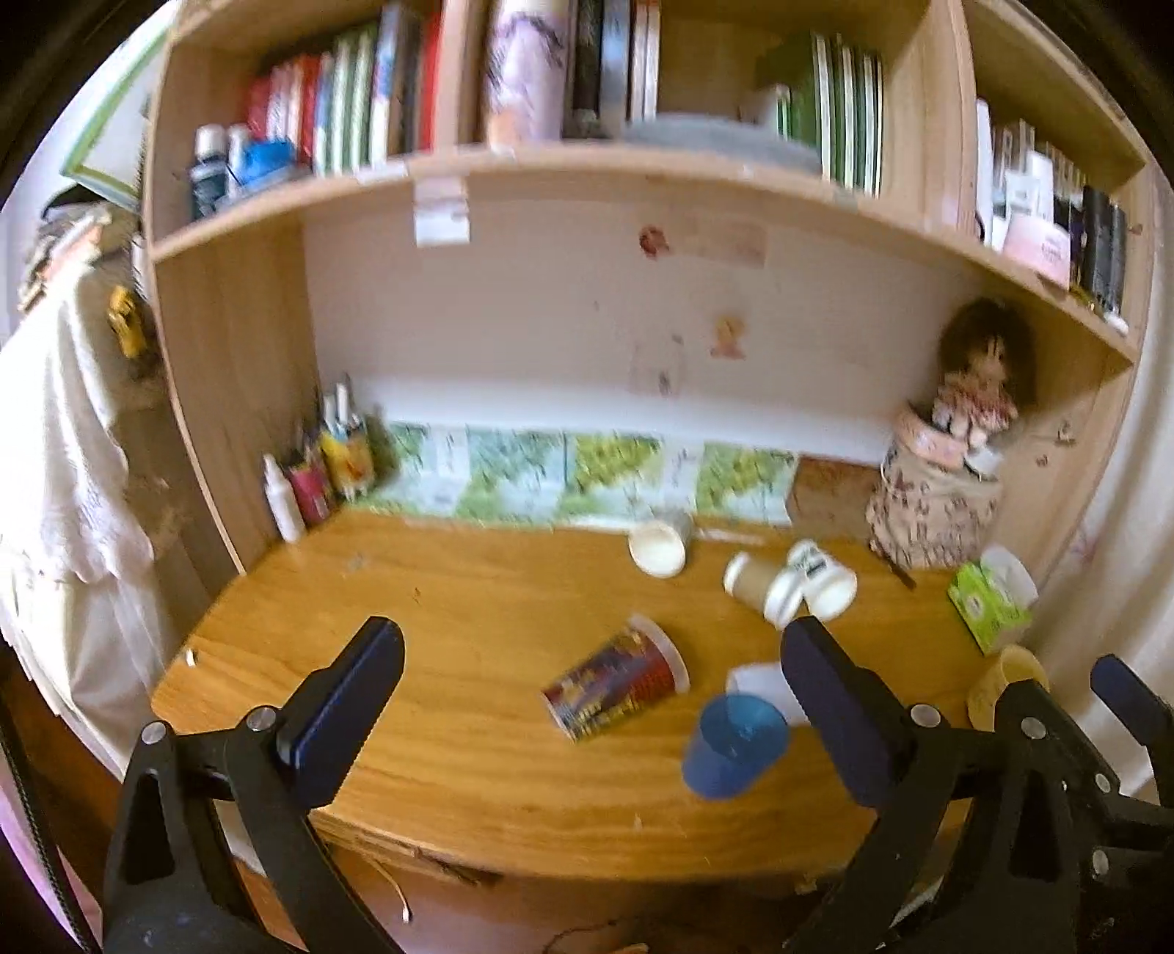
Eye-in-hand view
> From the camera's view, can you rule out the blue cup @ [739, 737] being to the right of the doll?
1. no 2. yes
2. yes
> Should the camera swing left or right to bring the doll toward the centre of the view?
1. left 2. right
2. right
